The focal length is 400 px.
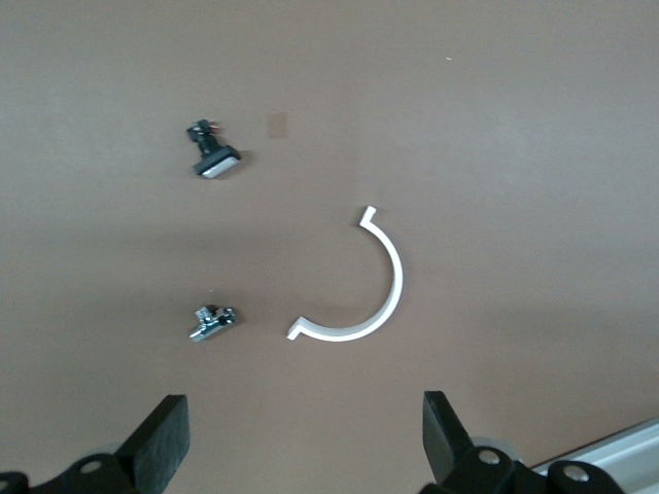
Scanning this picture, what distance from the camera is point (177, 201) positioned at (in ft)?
1.620

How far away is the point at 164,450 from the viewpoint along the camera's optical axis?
0.424ft

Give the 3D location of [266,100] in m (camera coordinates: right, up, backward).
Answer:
(-0.079, 0.179, -0.471)

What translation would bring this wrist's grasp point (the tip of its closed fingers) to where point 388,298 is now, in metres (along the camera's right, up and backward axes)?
(0.081, 0.002, -0.341)

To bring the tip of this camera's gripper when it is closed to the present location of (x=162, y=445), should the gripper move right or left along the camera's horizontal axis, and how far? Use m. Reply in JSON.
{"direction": "left", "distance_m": 0.045}

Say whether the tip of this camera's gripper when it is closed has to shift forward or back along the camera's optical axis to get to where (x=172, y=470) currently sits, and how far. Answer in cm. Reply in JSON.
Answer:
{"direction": "back", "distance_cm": 3.1}

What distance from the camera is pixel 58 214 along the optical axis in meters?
0.500

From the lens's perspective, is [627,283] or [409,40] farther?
[627,283]

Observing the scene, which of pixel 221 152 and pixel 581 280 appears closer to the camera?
pixel 221 152

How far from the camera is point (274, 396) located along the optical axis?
1.759 ft

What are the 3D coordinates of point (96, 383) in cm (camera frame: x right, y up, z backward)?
(-32.2, -18.0, -53.9)

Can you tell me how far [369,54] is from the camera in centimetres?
45.9

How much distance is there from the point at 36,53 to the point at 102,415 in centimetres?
46.9

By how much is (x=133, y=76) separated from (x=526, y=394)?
63.8 centimetres

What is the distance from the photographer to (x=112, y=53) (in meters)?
0.465

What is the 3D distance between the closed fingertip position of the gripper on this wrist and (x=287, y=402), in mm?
402

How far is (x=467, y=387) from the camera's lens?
1.731 ft

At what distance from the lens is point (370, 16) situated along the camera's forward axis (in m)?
0.452

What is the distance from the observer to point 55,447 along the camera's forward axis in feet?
1.826

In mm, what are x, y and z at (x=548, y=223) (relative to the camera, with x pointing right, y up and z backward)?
(265, 34, -487)

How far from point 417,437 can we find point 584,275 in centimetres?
30.4

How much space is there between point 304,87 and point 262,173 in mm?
112

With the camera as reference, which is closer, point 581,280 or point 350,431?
point 581,280

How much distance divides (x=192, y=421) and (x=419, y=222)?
40.7 centimetres

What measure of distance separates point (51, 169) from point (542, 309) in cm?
64.0
